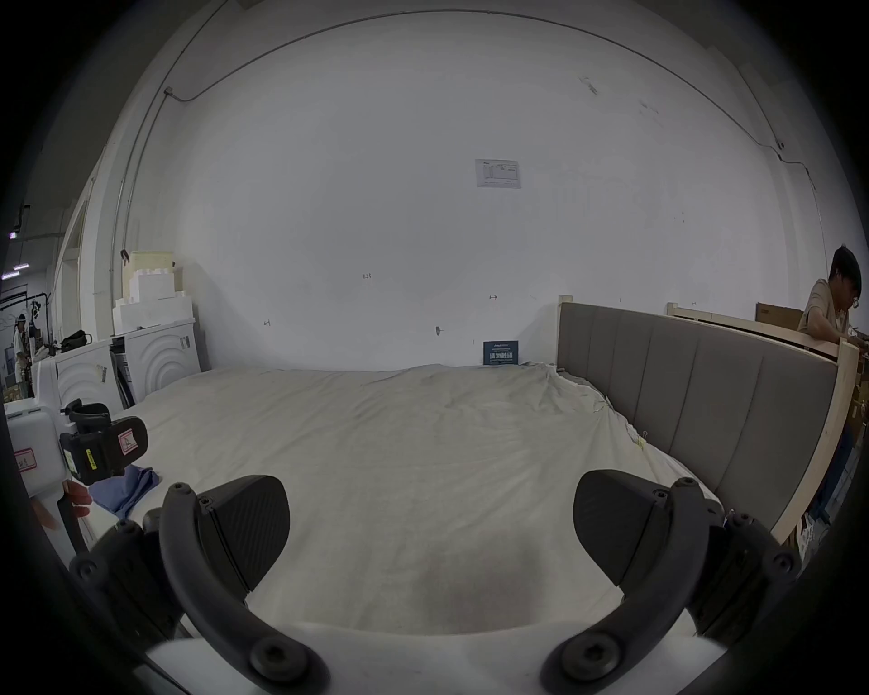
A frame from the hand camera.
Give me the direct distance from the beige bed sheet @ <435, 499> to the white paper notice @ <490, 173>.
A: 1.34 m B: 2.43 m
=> A
